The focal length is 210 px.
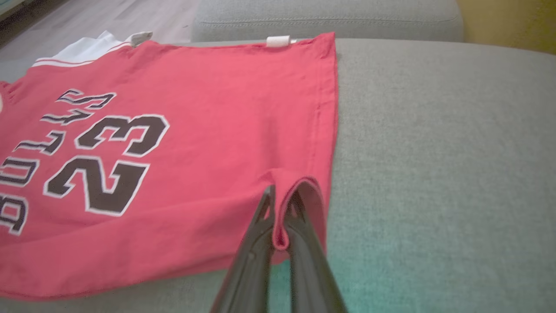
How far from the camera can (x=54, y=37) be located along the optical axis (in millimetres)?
1263

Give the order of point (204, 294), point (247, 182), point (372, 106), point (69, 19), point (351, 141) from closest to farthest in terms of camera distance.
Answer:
point (204, 294) → point (247, 182) → point (351, 141) → point (372, 106) → point (69, 19)

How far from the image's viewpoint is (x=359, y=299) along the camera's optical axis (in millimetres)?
114

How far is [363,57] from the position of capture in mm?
234

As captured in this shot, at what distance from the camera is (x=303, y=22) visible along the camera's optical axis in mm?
384

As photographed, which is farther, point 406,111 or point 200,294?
point 406,111

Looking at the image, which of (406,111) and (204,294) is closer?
(204,294)

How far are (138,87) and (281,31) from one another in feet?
0.958

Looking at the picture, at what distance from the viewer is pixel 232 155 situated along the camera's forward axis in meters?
0.157

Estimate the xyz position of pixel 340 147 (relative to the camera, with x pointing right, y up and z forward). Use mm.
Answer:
(47, 20, 163)

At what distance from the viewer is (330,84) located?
19.7 centimetres

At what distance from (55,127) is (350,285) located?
0.280 meters

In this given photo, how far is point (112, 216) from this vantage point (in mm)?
139

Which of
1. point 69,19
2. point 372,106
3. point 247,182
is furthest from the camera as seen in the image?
point 69,19

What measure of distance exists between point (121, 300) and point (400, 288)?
159 mm

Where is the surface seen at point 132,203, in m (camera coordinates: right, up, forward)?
(-0.099, -0.020, 0.143)

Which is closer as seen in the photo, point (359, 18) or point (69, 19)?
point (359, 18)

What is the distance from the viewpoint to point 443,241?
12.5 cm

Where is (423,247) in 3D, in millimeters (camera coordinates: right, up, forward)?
(85, -43, 124)

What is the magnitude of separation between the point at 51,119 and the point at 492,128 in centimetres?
39.7

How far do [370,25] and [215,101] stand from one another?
0.343 meters

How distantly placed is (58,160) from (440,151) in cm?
30.2

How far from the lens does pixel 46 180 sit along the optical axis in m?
0.158
